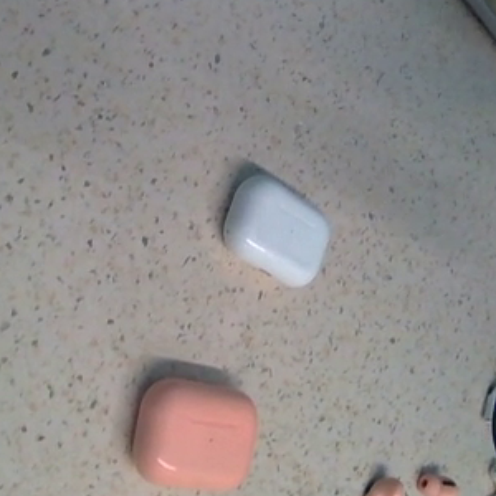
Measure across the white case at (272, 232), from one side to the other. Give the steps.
Real size ≈ 4.4 cm
Edge pixels: (253, 265), (296, 191)
Size in pixels = √((296 − 253)² + (265 − 191)²) = 86 px
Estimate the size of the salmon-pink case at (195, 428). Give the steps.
Real size ≈ 4.4 cm
Edge pixels: (188, 487), (201, 381)
Size in pixels = √((201 − 188)² + (487 − 381)²) = 107 px
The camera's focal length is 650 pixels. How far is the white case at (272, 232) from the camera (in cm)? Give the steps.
Depth = focal length × real size / size in pixels = 650 × 4.4 / 86 = 33.3 cm
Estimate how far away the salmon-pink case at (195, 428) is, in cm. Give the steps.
Depth = focal length × real size / size in pixels = 650 × 4.4 / 107 = 26.7 cm
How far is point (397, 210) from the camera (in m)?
0.40
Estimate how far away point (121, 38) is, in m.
0.31
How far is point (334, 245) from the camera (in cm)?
36.5
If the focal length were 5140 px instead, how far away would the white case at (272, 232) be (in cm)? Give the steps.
Depth = focal length × real size / size in pixels = 5140 × 4.4 / 86 = 263.0 cm
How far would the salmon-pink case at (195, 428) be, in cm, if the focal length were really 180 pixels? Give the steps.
Depth = focal length × real size / size in pixels = 180 × 4.4 / 107 = 7.4 cm
